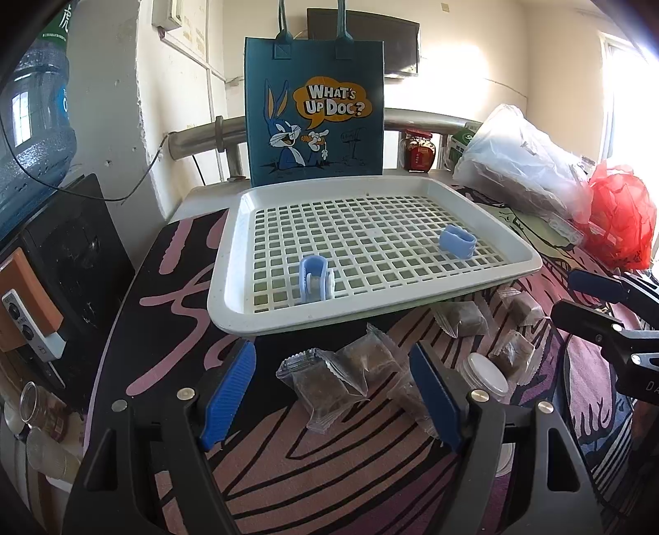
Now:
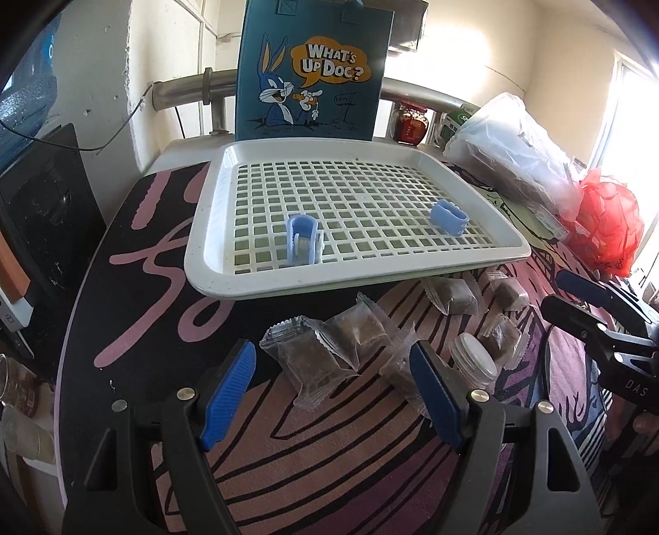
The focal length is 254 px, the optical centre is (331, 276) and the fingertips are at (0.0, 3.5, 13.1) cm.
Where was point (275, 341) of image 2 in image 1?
[290, 372]
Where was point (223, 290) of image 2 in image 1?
[242, 327]
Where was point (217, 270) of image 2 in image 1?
[238, 310]
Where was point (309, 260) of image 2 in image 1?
[321, 297]
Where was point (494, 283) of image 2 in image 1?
[507, 300]
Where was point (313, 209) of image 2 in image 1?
[326, 248]
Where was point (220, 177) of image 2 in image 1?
[238, 224]
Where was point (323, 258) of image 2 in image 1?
[335, 294]
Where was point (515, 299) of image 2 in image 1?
[527, 314]
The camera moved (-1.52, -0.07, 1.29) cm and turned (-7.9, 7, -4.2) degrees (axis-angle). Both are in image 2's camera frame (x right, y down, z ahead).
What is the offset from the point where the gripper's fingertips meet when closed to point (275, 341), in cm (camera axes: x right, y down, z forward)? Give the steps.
In image 1: (290, 372)
Lens distortion: small
Corrected for the turn = (290, 372) rotated by (7.9, -7, 4.2) degrees = (254, 332)
Parallax in x = 254 - 275 = -21 px
Pixels from centre = 254 - 331 = -77 px
Depth = (focal length * move right - pixels from centre * move ahead) / parallax = (254 * (-1.52) - (-77) * 1.29) / (-21) = (-386.08 - (-99.33)) / (-21) = -286.75 / (-21) = 13.7 cm
Right of the camera ~ -3.1 cm
Down from the camera ~ 3.7 cm
Offset = (right, down, depth) - fingertips = (-3.1, 3.7, 13.7) - (0.0, 3.5, 13.1) = (-3.1, 0.2, 0.6) cm
Between the fingers? maybe
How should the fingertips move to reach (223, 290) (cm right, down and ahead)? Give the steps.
In image 1: (242, 327)
Lens distortion: small
Corrected for the turn = (242, 327) rotated by (7.9, -7, 4.2) degrees = (205, 285)
Parallax in x = 205 - 223 = -18 px
Pixels from centre = 205 - 331 = -126 px
Depth = (focal length * move right - pixels from centre * move ahead) / parallax = (254 * (-1.52) - (-126) * 1.29) / (-18) = (-386.08 - (-162.54)) / (-18) = -223.54 / (-18) = 12.4 cm
Right of the camera ~ -5.6 cm
Down from the camera ~ 0.7 cm
Offset = (right, down, depth) - fingertips = (-5.6, 0.7, 12.4) - (0.0, 3.5, 13.1) = (-5.6, -2.8, -0.7) cm
Between the fingers? no
